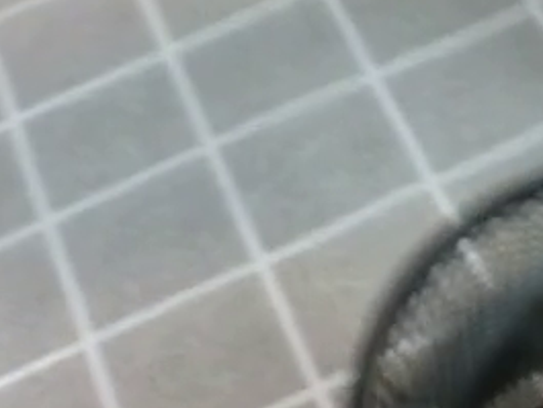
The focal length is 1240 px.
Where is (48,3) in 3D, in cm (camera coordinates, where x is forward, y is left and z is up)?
(37.9, 6.7, 6.1)

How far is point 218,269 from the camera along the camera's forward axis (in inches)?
12.55

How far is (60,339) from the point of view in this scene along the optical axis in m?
0.319

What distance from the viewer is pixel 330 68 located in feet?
1.126

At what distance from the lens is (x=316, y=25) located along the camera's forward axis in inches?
13.85

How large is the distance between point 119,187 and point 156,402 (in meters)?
0.065

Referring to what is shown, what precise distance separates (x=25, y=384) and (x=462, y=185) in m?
0.122

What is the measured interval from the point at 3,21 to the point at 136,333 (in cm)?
11.9

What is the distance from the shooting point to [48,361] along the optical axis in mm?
316

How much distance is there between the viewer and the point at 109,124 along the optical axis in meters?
0.350

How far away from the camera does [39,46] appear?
37.0 centimetres

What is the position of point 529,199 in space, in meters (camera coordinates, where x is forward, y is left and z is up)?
(0.213, -0.044, 0.001)

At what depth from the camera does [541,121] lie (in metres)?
0.320

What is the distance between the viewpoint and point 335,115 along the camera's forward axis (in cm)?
33.5

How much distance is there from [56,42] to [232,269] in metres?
0.099

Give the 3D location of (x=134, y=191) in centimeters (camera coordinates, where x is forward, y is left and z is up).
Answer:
(33.7, 3.7, 0.3)

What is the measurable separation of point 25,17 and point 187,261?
104 millimetres

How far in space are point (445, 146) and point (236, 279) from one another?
64 millimetres
